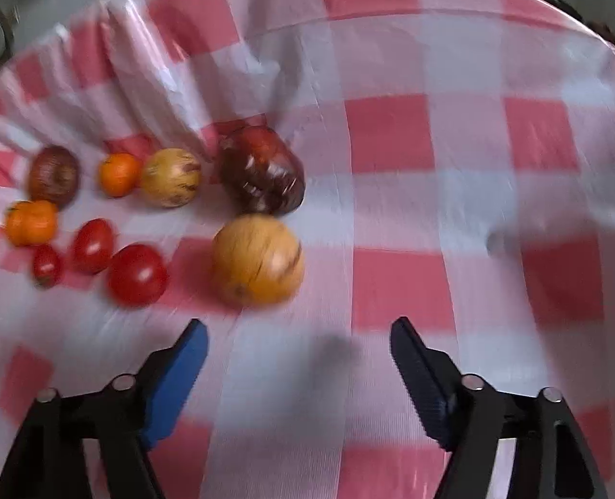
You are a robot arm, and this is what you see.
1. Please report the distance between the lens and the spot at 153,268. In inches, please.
around 5.5 inches
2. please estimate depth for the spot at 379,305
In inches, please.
around 5.9 inches
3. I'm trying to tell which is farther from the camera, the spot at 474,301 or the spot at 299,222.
the spot at 299,222
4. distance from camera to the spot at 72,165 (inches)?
around 8.3 inches
